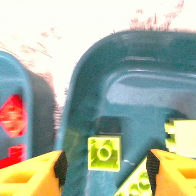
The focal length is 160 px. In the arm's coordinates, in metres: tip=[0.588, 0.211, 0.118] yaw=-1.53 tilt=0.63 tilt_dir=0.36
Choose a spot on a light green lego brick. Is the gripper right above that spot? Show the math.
Light green lego brick: at (103, 152)
Where the gripper would land: (124, 139)
Gap right in the image ≈ -0.022 m
Gap up in the image ≈ -0.012 m
Image right, in the arm's axes = (cos(yaw), sin(yaw)) = (cos(-1.53), sin(-1.53)) = (0.041, -0.999)
Image up, in the arm's axes = (-sin(yaw), cos(yaw)) = (0.999, 0.041)
Move = gap right × image right + gap up × image up = -0.022 × (0.041, -0.999) + (-0.012) × (0.999, 0.041) = (-0.013, 0.021) m
Goal = tip + move = (0.588, 0.211) + (-0.013, 0.021) = (0.575, 0.232) m
Length of the move = √((-0.013)² + 0.021²) = 0.025 m
Lined up (within 0.02 m)? 0.025 ≥ 0.02, so no
